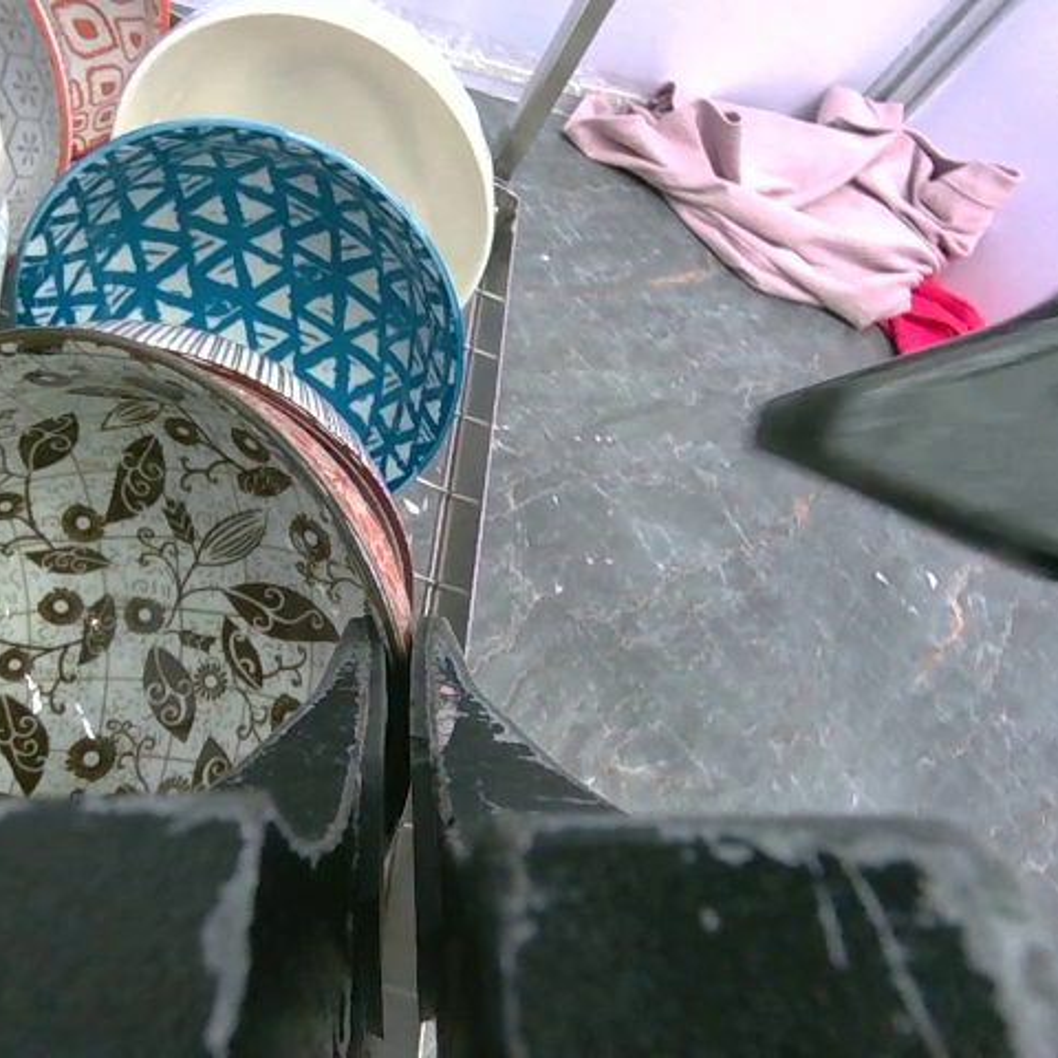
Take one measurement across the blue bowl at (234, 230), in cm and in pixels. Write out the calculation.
True size ≈ 10.4 cm
Edge pixels: (58, 185), (463, 364)
Size in pixels = √((463 − 58)² + (364 − 185)²) = 443 px
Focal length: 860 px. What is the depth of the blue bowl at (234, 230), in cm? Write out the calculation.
Distance from the camera = focal length × true size ÷ size in pixels = 860 × 10.4 ÷ 443 = 20.2 cm
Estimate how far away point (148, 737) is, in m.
0.182
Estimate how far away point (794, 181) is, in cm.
63.9
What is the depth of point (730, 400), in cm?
49.9
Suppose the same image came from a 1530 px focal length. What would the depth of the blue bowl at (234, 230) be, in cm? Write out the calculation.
Distance from the camera = focal length × true size ÷ size in pixels = 1530 × 10.4 ÷ 443 = 35.9 cm
